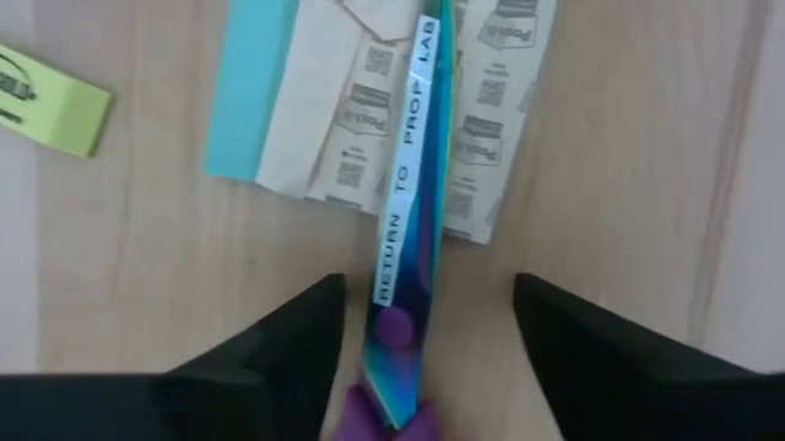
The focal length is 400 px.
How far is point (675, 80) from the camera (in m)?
0.096
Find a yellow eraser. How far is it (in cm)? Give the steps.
Location: (53, 105)
Edges: (29, 136), (58, 71)
Size in the image = √((58 − 29)² + (136 − 71)²) = 71 px
Physical size ≈ 1.9 cm
Distance from the camera = focal length × physical size / size in the image = 400 × 1.9 / 71 = 10.7 cm
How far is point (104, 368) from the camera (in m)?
0.115
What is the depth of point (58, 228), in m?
0.111
